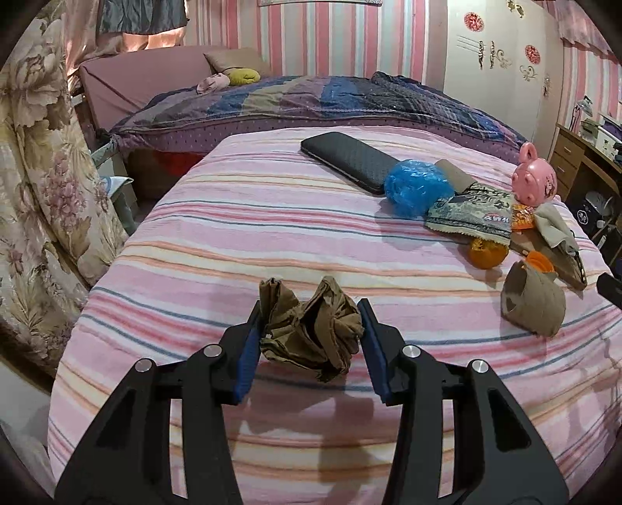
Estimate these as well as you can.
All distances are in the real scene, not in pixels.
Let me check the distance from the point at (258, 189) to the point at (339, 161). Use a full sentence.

Taking depth into account, the point at (258, 189) and the point at (339, 161) are 10.9 cm apart.

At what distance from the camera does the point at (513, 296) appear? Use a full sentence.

The z-distance from the camera to the point at (513, 296) is 13.1 cm.

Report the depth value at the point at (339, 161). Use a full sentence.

The estimated depth of the point at (339, 161) from the camera is 28.8 cm.

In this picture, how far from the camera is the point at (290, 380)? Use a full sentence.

By my estimate, the point at (290, 380) is 11.8 cm from the camera.

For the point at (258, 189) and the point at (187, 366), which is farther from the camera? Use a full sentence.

In terms of distance to the camera, between the point at (258, 189) and the point at (187, 366) the larger belongs to the point at (258, 189).

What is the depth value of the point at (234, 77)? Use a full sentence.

The range from the camera to the point at (234, 77) is 140.5 cm.

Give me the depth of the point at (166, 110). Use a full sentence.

The distance from the camera to the point at (166, 110) is 88.5 cm.

